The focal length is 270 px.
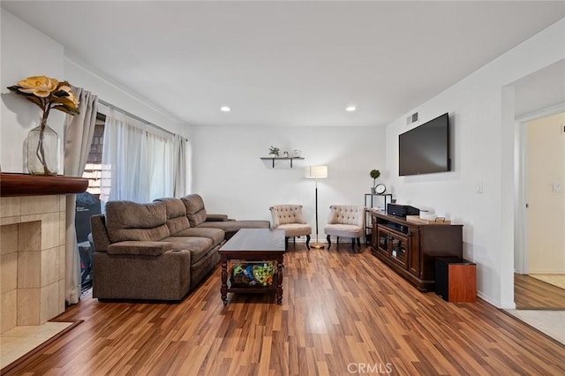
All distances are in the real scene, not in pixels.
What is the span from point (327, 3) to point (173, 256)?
2.69m

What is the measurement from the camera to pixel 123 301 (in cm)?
285

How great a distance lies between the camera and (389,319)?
245 centimetres

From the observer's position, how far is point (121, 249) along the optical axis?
109 inches

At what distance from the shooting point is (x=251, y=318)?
2473mm

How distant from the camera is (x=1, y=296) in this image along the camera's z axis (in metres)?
2.18

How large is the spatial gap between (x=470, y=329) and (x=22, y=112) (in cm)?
420

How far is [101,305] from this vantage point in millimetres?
2736

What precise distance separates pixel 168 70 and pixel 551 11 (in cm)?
345

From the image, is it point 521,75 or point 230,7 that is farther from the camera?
point 521,75

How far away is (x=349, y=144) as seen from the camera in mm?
5848

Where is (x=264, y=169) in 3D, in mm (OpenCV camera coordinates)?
(-397, -397, 5840)

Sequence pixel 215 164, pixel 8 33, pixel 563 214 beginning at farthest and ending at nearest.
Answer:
pixel 215 164 > pixel 563 214 > pixel 8 33

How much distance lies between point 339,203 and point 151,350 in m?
4.56

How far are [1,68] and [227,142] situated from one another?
3.90 metres

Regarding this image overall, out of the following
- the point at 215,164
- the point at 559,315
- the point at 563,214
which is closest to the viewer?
the point at 559,315

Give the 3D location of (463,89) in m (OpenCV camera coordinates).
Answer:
(2.21, -1.20, 3.23)

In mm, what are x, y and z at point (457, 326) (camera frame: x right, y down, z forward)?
(1543, 1217, 2342)

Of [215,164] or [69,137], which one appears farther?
[215,164]

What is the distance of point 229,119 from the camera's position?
523 cm

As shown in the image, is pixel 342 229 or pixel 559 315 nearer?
pixel 559 315

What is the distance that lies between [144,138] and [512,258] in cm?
499

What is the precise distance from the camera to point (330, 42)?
7.89 ft
